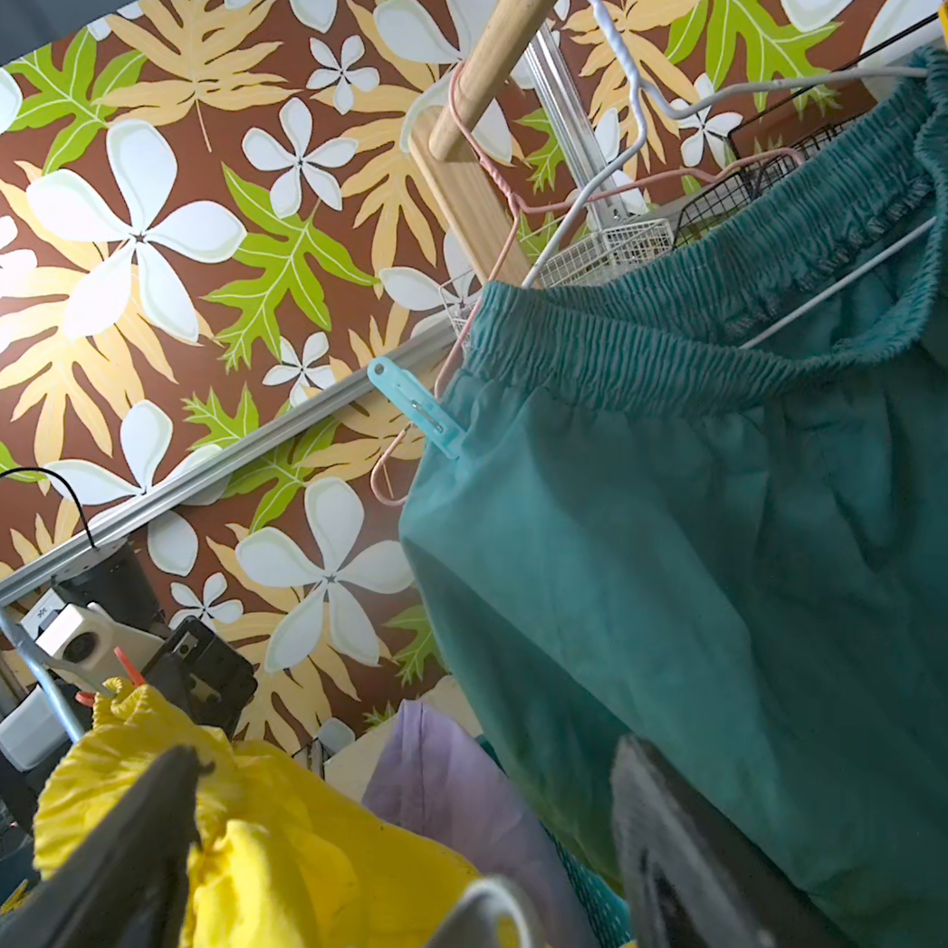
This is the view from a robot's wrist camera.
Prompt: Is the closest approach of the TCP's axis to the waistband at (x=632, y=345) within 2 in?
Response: no

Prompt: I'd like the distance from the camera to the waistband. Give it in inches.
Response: about 10.5 in

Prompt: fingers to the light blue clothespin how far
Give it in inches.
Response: about 7.6 in

